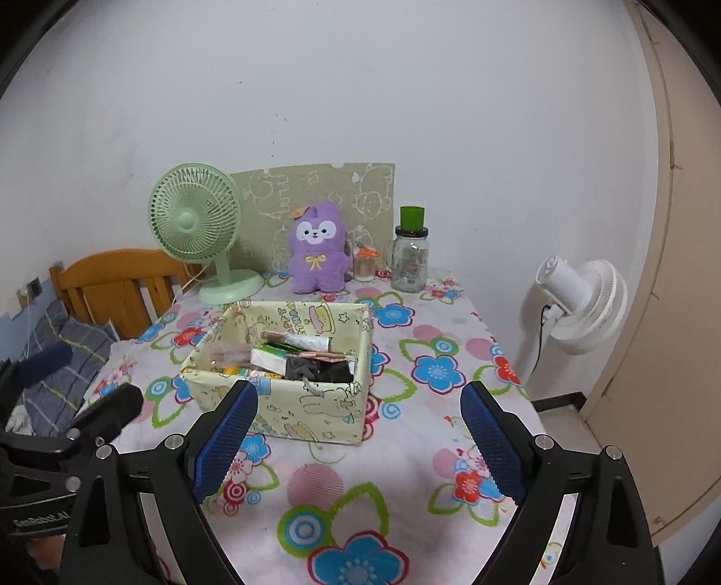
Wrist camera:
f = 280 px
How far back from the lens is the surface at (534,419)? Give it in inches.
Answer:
11.4 inches
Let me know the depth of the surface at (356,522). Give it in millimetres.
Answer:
202 millimetres
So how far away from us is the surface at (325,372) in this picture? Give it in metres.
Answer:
0.323 metres
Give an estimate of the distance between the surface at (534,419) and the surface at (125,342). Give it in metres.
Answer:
0.962 metres
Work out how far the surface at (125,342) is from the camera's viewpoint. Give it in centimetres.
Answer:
59.6 centimetres
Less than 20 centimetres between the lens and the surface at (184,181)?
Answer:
no
